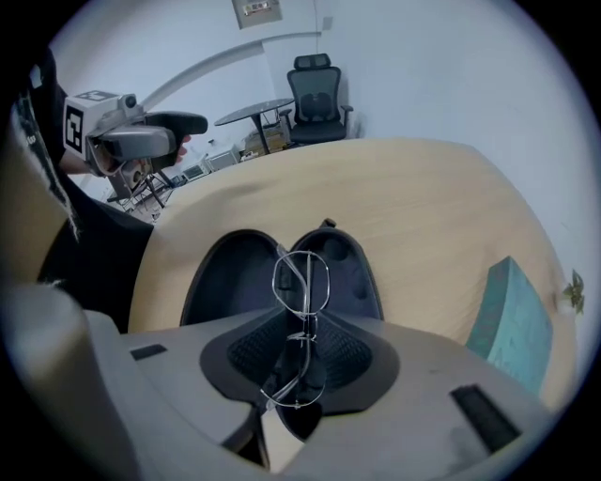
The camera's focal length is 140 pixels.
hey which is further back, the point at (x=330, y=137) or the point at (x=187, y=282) the point at (x=330, y=137)
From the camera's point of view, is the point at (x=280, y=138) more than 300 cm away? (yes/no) no
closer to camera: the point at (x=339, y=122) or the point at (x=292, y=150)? the point at (x=292, y=150)
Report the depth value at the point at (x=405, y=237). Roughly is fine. about 14 cm
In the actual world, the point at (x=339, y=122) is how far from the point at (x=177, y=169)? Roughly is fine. about 269 cm
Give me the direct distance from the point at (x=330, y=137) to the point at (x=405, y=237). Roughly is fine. about 128 cm
